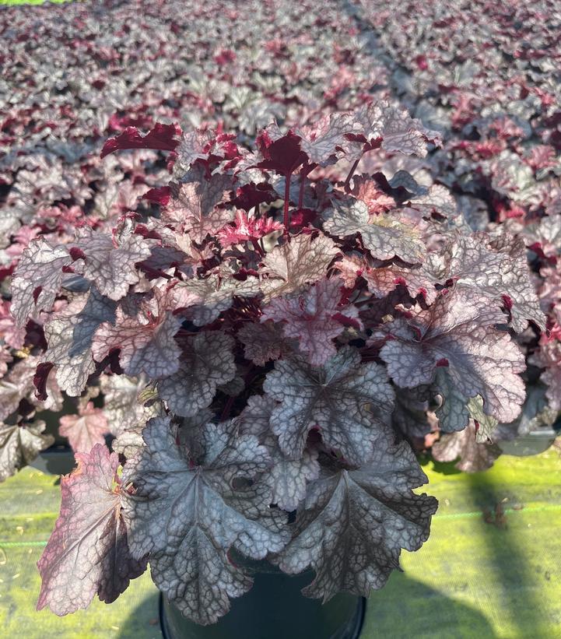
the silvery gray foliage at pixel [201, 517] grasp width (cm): 10
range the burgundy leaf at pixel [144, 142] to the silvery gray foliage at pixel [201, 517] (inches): 12
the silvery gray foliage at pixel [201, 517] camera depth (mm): 522
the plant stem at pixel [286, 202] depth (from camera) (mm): 591
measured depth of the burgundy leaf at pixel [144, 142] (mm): 613
